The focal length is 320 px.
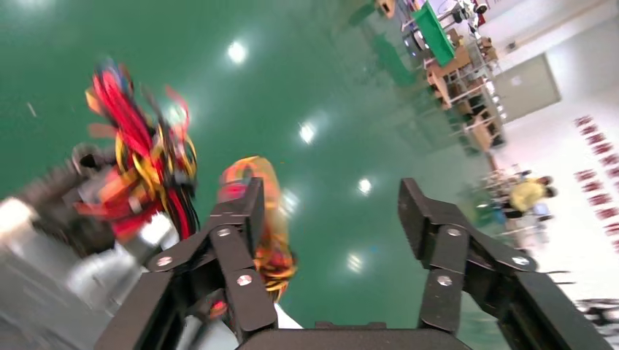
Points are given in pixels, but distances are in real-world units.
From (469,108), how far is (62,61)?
20.535 ft

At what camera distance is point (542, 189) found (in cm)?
566.4

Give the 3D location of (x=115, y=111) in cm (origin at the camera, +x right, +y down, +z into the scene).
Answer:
(-11.6, -4.0, 18.8)

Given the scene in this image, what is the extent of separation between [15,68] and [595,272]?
6.734 meters

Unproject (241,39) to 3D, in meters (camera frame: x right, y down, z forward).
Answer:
(-0.436, -0.878, 1.989)

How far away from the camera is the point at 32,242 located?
196 mm

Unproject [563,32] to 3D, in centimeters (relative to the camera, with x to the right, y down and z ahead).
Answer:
(434.4, -253.1, 544.1)

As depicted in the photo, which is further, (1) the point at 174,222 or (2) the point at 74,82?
(2) the point at 74,82

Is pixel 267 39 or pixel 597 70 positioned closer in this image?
pixel 267 39

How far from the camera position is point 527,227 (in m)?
5.758

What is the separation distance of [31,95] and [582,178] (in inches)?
275.20

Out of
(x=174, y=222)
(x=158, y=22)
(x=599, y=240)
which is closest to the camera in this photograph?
(x=174, y=222)

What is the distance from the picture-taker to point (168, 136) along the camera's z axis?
20.9 cm

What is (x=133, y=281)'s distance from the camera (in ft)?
0.773

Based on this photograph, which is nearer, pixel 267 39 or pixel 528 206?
pixel 267 39

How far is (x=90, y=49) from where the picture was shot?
1241 mm

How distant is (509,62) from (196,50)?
6311mm

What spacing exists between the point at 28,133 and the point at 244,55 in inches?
48.83

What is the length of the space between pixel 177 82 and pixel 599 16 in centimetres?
683.3

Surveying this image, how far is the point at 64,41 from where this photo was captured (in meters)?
1.174

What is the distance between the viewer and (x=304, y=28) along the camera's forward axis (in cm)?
263.0

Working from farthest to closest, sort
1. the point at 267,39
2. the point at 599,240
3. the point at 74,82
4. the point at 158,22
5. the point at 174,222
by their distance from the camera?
the point at 599,240 → the point at 267,39 → the point at 158,22 → the point at 74,82 → the point at 174,222

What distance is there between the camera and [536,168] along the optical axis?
5.930 m
